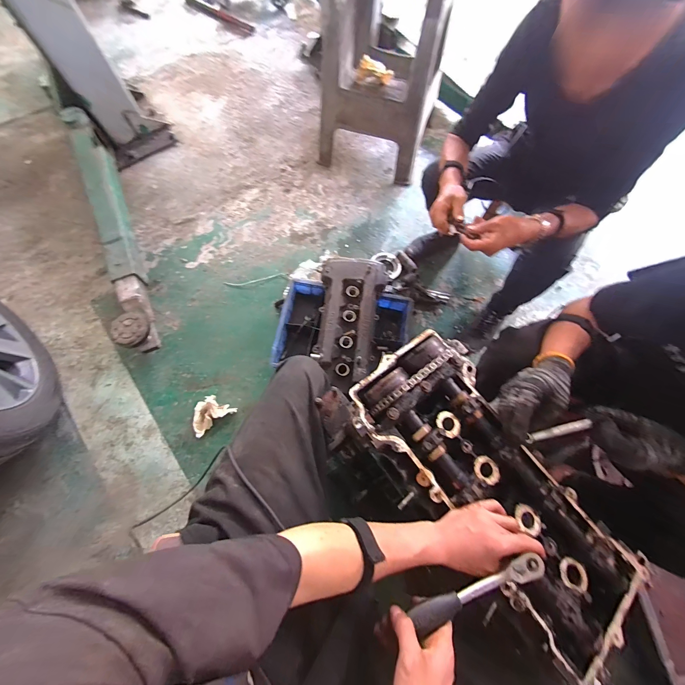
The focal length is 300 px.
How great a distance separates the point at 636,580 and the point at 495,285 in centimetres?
97.7

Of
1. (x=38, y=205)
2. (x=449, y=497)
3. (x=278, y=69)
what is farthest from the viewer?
(x=278, y=69)

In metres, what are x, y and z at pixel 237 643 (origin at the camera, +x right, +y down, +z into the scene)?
(-0.078, 0.224, 0.224)

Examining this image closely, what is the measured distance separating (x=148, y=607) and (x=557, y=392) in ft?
1.771

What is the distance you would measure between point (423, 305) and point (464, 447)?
736 mm

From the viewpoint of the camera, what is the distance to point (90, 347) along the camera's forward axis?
108.6 centimetres

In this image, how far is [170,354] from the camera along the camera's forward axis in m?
1.070

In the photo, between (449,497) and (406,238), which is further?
(406,238)

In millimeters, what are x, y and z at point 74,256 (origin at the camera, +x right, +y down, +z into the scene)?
(-1086, -350, 1219)

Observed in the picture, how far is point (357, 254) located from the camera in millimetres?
1221

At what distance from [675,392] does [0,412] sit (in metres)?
1.583

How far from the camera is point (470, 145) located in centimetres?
79.5

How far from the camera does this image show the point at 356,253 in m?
1.224

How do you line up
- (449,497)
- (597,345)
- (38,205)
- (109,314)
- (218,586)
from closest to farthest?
(218,586) → (449,497) → (597,345) → (109,314) → (38,205)

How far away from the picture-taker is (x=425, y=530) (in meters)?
0.399

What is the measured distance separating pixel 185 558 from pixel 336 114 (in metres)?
1.440

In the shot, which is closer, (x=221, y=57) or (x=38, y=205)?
(x=38, y=205)

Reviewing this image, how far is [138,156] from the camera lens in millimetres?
1347

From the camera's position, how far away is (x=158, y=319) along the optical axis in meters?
1.094

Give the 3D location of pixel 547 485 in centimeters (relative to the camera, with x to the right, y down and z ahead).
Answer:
(31.5, 22.1, 46.3)

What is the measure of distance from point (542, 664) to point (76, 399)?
1.355 meters

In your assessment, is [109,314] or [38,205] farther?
[38,205]

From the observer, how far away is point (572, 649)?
15.81 inches
